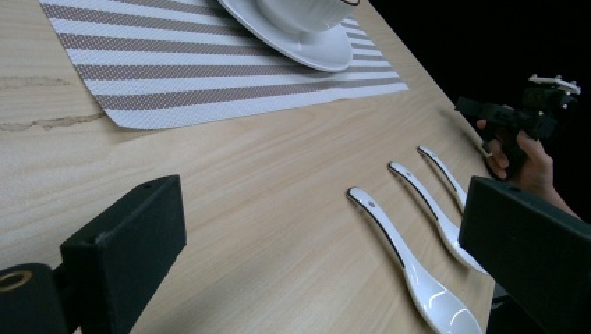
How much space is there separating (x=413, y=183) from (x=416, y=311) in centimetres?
11.9

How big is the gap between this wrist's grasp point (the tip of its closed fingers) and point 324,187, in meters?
0.115

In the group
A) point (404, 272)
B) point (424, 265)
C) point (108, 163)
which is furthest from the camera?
point (424, 265)

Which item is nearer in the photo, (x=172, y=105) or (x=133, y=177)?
(x=133, y=177)

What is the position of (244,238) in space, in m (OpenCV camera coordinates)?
(-0.027, 0.039, 0.164)

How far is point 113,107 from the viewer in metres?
0.159

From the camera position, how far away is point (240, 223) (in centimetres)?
16.7

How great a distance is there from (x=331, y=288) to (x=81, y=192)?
13.9cm

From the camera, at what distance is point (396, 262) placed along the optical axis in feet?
0.749

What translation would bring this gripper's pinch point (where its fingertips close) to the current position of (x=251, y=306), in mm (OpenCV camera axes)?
(-31, 61, 33)

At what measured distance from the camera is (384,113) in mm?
367

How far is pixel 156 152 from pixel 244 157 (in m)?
0.054

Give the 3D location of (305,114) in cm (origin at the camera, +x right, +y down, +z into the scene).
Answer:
(1.0, -4.5, 26.5)

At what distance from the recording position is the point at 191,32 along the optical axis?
9.14 inches

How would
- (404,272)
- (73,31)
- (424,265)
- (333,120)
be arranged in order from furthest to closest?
(333,120) > (424,265) > (404,272) > (73,31)

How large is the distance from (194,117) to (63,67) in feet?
0.228

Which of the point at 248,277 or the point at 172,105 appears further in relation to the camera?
the point at 172,105

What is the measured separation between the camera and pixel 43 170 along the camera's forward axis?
12.5 cm

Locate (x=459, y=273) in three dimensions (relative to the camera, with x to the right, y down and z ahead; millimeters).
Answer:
(150, 97, 272)

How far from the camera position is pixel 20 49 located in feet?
0.481

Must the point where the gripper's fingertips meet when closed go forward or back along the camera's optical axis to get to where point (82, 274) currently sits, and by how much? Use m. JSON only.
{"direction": "back", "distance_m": 0.058}

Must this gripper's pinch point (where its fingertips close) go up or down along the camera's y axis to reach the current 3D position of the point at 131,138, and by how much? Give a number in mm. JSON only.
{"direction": "up", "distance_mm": 21}

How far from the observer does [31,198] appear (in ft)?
0.386

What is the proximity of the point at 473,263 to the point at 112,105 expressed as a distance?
0.981 feet

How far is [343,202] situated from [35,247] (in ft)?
0.587

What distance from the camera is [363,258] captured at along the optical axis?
0.209 metres

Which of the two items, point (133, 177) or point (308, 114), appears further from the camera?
point (308, 114)
